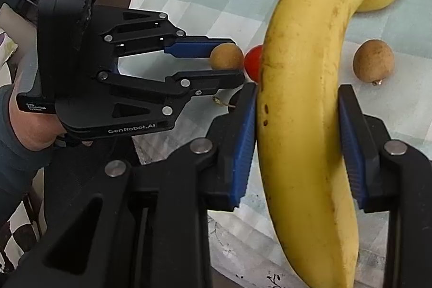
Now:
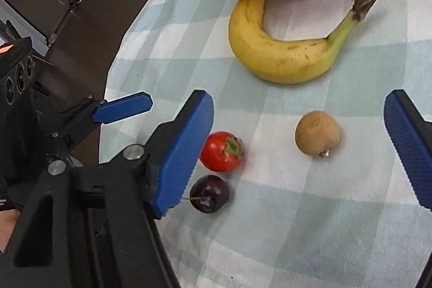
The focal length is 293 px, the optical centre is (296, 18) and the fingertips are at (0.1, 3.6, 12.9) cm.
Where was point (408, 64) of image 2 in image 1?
out of view
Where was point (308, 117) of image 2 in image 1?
[371, 43]
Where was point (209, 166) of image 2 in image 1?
[252, 76]
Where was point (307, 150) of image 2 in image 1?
[362, 75]
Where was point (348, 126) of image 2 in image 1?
[399, 61]
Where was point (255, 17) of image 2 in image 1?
out of view
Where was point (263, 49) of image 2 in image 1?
out of view
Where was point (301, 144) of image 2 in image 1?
[359, 68]
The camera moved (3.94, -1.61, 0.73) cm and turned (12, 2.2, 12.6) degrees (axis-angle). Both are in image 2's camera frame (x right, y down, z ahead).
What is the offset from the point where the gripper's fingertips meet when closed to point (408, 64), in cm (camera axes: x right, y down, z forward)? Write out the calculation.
Match in image 1: out of view, so can't triangulate
Depth by eye ~ 18.1 cm
Right of the camera ~ 7.3 cm
Down from the camera ~ 3.0 cm
From the fingertips = (right, down, depth) - fingertips = (7.3, 3.0, 18.1) - (0.1, 3.6, 12.9) = (7.2, -0.6, 5.2) cm
Would closing now pinch that exact spot? no
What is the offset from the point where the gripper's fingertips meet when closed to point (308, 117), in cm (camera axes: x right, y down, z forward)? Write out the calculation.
Match in image 1: (371, 43)
Lens distortion: small
Without the rotation = (371, 43) rotated by (-12, -2.2, -12.6) degrees = (372, 89)
Disparity in x = 372 - 308 = 64 px
Pixels from centre = 372 - 296 = 76 px
Depth = (focal length * move right - pixels from centre * move ahead) / disparity = (293 * 3.94 - 76 * 0.73) / 64 = (1154.42 - 55.48) / 64 = 1098.94 / 64 = 17.2 cm
Right of the camera ~ 0.7 cm
Down from the camera ~ 6.1 cm
From the fingertips = (right, down, depth) - fingertips = (0.7, 6.1, 17.2) - (0.1, 3.6, 12.9) = (0.6, 2.5, 4.3) cm
Would closing now pinch that exact spot? no
